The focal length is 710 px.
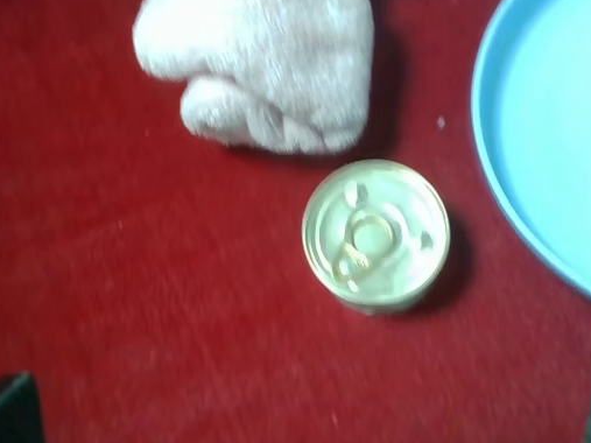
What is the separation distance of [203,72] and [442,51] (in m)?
0.139

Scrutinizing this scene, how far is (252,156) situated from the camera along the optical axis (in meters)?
0.376

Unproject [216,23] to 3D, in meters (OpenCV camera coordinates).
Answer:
(-0.031, -0.078, 0.284)

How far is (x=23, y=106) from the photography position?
1.336 ft

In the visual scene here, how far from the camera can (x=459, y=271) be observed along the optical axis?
0.342m

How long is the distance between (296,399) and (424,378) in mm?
61

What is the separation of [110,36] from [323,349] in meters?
0.219

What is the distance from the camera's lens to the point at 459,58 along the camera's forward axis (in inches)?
14.69

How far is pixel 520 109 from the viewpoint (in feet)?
1.135

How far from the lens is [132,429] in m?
0.342

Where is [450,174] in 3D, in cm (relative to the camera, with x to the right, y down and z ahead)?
(7.7, -2.4, 35.5)

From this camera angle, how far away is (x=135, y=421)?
34.3cm

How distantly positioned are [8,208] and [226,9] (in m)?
0.183

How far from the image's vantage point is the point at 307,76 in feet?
0.974

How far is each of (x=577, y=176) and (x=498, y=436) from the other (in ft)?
0.409

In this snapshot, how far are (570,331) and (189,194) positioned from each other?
0.652 ft

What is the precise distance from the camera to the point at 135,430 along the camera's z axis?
34.1 cm

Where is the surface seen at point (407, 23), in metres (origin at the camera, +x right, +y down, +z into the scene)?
(0.060, -0.105, 0.382)
